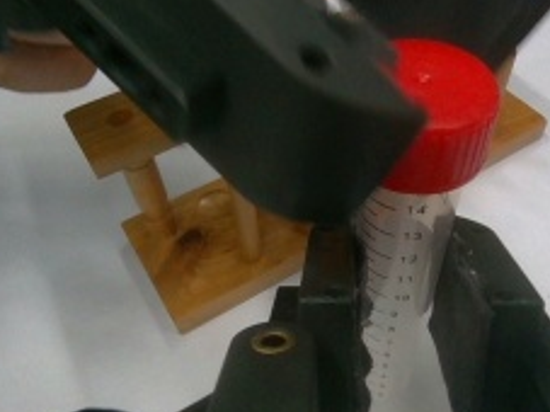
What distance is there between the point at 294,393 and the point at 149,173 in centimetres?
18.3

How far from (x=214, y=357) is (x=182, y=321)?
0.070 feet

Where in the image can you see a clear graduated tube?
(403, 262)

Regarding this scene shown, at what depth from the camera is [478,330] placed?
7.0 cm

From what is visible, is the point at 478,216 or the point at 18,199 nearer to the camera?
the point at 478,216

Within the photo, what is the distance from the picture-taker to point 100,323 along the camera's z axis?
0.254m

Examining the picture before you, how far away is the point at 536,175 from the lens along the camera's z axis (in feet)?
0.949

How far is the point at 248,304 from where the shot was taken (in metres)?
0.252

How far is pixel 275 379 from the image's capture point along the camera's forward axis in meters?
0.062

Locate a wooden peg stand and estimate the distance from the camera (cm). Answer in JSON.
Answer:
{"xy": [197, 233], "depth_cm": 26.5}

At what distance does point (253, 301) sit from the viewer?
0.253 m

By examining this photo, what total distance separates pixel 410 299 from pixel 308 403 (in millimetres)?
39

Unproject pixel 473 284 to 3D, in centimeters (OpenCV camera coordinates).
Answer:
(2.9, 1.2, 7.4)

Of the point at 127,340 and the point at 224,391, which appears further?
the point at 127,340

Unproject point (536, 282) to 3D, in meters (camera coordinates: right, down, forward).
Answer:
(0.128, 0.037, 0.242)

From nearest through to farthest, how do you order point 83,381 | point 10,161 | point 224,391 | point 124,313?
1. point 224,391
2. point 83,381
3. point 124,313
4. point 10,161

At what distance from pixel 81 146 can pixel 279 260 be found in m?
0.098

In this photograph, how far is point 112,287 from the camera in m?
0.267

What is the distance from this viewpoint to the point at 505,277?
0.074 m
